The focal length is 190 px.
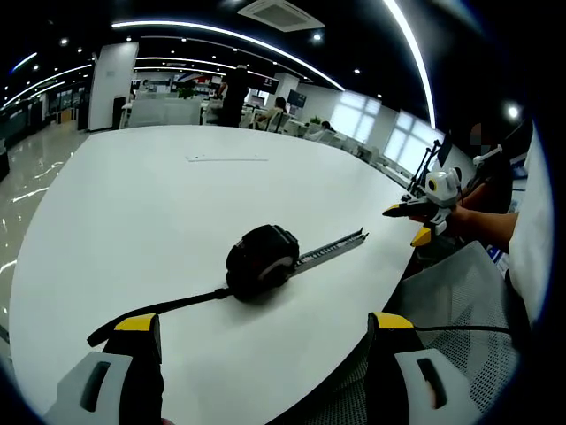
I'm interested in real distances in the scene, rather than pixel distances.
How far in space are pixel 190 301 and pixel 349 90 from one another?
7119mm

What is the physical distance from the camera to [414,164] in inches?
153.83

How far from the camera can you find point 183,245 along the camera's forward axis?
25.3cm

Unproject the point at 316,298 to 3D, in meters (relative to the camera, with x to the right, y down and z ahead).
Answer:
(0.061, 0.108, 0.247)

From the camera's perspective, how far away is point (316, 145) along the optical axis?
4.570 feet

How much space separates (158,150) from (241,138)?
1.547 feet

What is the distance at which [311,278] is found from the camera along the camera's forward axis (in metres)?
0.277

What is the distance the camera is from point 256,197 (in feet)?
1.403

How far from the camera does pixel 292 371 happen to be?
0.509 ft

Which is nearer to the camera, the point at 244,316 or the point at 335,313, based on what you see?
the point at 244,316

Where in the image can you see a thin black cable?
[460,328]

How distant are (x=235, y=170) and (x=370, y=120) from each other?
19.779ft

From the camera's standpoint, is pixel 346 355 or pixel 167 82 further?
pixel 167 82

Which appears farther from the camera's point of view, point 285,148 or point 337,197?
point 285,148

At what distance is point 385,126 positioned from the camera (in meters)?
4.346

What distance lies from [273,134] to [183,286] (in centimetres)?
127.6

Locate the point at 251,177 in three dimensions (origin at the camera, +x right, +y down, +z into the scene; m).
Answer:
(-0.061, -0.127, 0.509)

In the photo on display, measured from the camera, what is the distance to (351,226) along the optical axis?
0.454m
